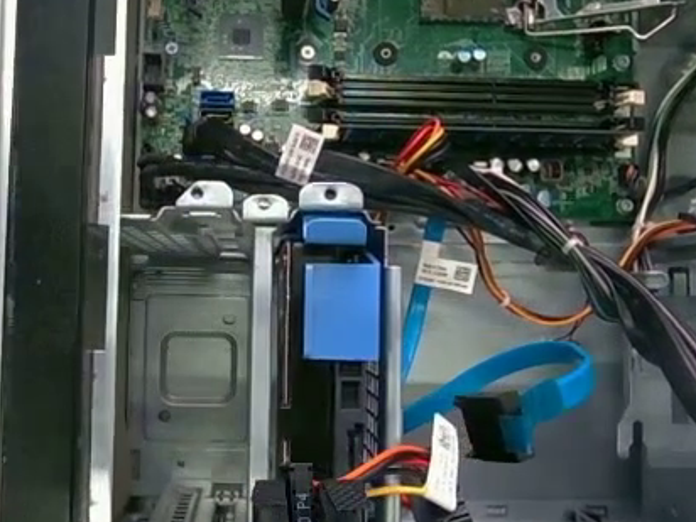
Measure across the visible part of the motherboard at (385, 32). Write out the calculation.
True span ≈ 23.4 cm
Edges: (144, 32), (622, 32)
Span in the image = 622 − 144 = 478 px
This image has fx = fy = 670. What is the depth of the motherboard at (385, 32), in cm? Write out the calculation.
Distance = focal length × true span ÷ span in the image = 670 × 23.4 ÷ 478 = 32.8 cm
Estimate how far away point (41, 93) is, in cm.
16.7
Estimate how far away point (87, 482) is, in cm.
16.6
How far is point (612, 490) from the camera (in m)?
0.334
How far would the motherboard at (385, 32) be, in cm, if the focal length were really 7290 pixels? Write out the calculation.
Distance = focal length × true span ÷ span in the image = 7290 × 23.4 ÷ 478 = 356.9 cm
